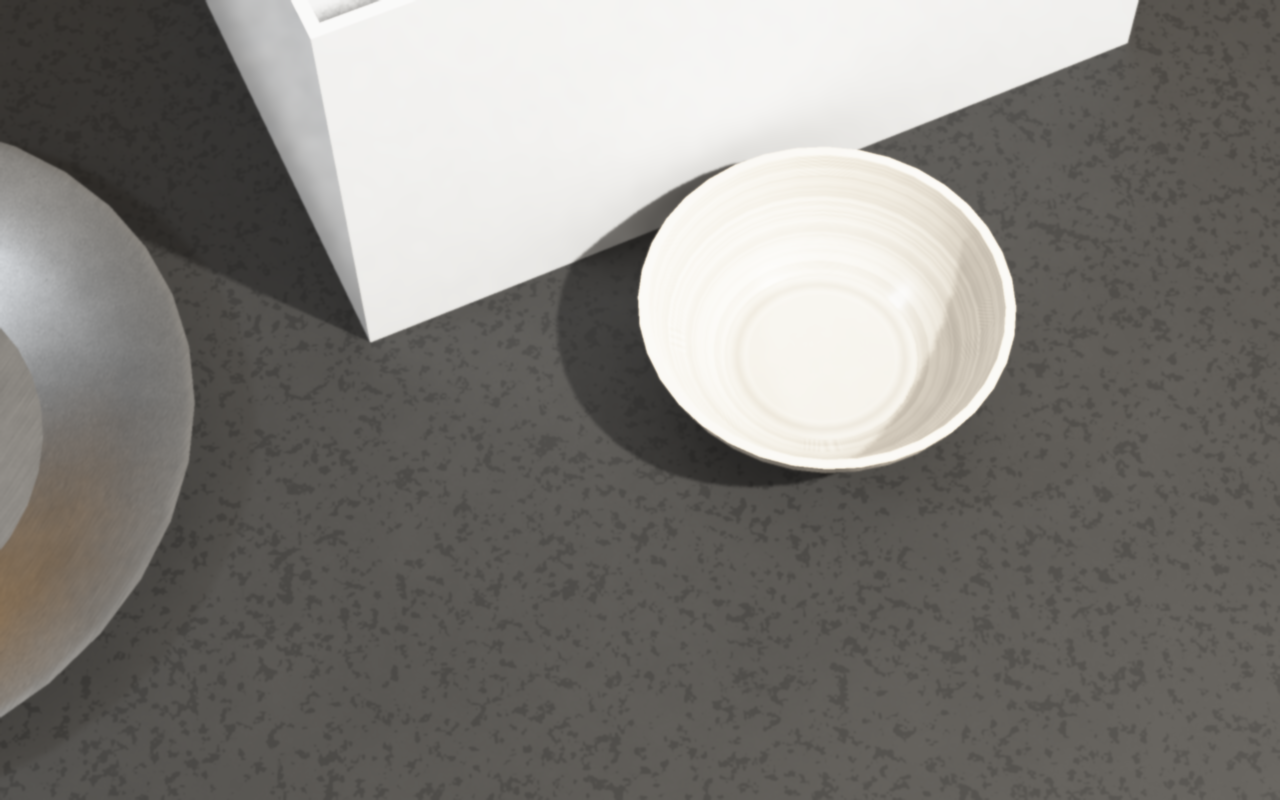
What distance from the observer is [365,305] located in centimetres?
85.7

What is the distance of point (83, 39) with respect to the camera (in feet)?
3.090

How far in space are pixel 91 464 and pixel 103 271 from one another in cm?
7.2

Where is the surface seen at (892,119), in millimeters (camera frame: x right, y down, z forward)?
(90, -100, 909)

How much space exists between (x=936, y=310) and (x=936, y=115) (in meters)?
0.089

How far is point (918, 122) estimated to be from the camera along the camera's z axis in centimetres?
91.8

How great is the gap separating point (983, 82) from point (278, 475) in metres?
0.288

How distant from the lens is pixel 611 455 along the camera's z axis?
85.5 cm

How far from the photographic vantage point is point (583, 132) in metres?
0.829

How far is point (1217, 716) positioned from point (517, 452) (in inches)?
9.59

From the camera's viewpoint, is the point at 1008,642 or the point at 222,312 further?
the point at 222,312

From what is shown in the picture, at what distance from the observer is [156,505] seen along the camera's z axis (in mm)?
825

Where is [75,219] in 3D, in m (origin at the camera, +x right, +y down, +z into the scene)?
(-0.195, -0.062, 0.882)

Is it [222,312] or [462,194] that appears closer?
[462,194]

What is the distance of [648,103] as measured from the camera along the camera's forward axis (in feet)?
2.729

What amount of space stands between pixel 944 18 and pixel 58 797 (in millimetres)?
389

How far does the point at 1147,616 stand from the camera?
82.4cm

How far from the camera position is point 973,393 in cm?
83.0

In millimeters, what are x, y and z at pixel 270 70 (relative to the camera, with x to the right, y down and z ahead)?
(-123, -109, 847)

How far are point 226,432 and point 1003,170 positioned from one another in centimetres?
28.9
